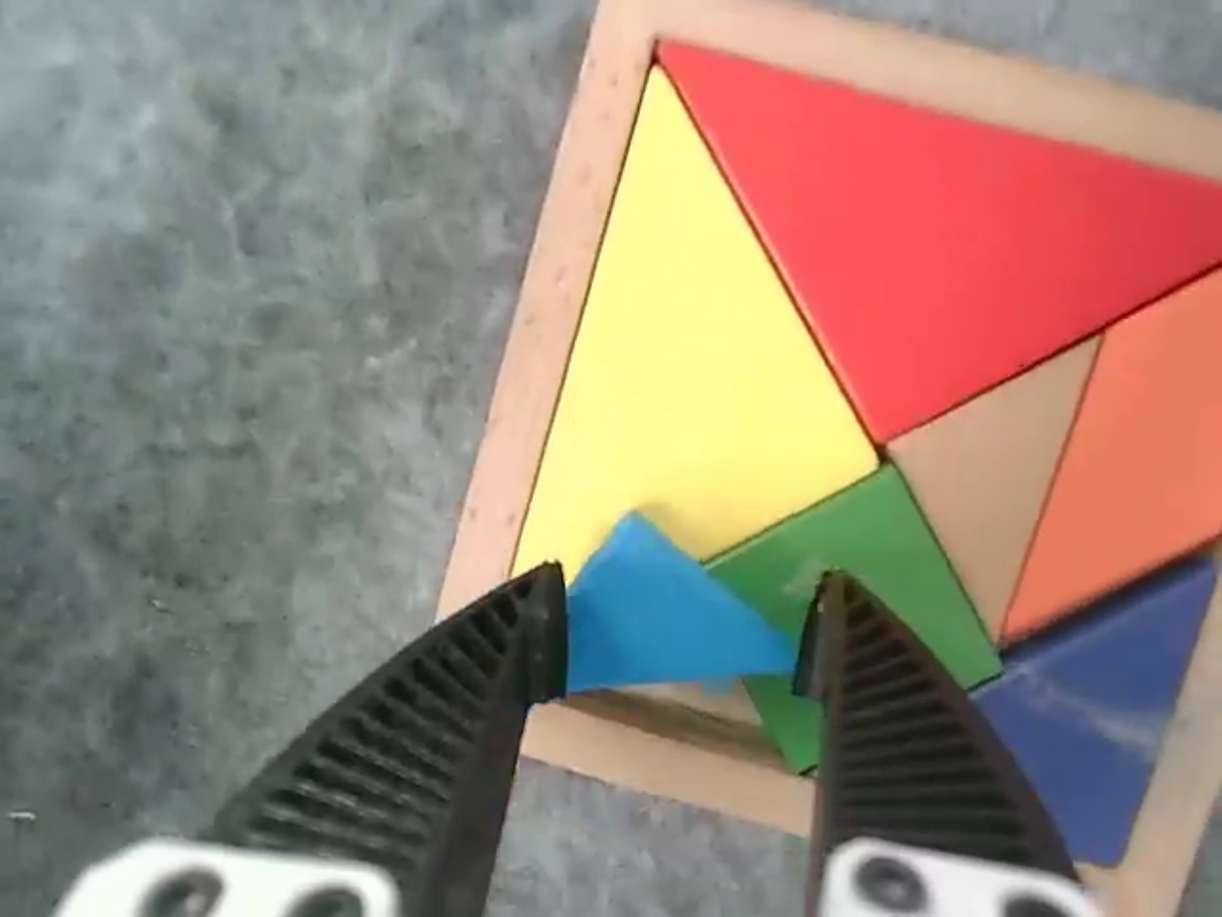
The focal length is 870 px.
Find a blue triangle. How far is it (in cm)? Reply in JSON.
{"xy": [652, 614], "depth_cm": 13.1}
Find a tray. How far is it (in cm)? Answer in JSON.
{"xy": [543, 346], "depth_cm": 13.5}
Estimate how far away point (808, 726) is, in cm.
13.4
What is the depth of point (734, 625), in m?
0.132
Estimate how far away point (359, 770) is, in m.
0.086
